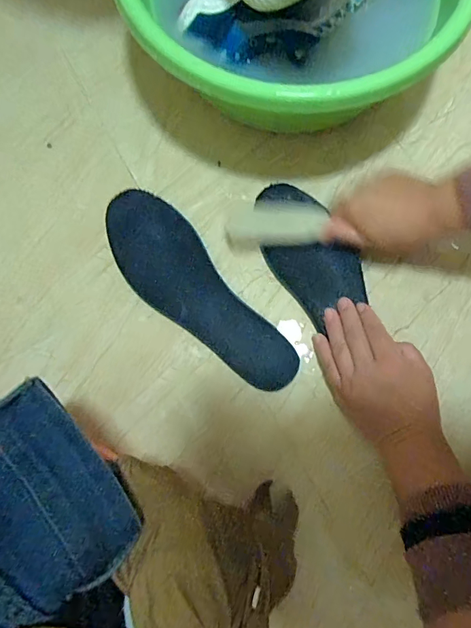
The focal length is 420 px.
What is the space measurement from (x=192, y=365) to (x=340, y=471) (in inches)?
7.42

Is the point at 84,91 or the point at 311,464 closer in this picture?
the point at 311,464

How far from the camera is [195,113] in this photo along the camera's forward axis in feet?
1.676

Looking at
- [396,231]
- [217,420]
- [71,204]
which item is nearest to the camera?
[396,231]

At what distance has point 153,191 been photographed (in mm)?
495

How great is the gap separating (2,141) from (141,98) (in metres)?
0.174

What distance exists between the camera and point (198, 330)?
461 mm

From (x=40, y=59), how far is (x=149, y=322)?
1.215ft

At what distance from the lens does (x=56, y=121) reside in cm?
51.2

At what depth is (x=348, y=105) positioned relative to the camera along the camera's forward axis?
36.6cm

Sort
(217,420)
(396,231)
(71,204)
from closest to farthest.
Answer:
(396,231), (217,420), (71,204)

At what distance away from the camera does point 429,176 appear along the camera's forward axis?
1.567 feet

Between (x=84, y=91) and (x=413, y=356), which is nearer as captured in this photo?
(x=413, y=356)

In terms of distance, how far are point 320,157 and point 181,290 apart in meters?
0.233

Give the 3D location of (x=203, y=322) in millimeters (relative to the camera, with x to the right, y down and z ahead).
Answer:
(-34, 8, 462)

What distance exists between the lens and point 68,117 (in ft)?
1.677

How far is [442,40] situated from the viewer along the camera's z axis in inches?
13.98

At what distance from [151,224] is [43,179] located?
14.5 cm

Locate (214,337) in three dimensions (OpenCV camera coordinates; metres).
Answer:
(-0.021, 0.024, 0.459)

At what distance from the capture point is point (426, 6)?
1.463 ft

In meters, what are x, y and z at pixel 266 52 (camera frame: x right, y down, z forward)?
(0.034, -0.275, 0.424)

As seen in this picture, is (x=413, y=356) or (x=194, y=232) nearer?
(x=413, y=356)

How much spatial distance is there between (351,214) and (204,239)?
0.538 feet
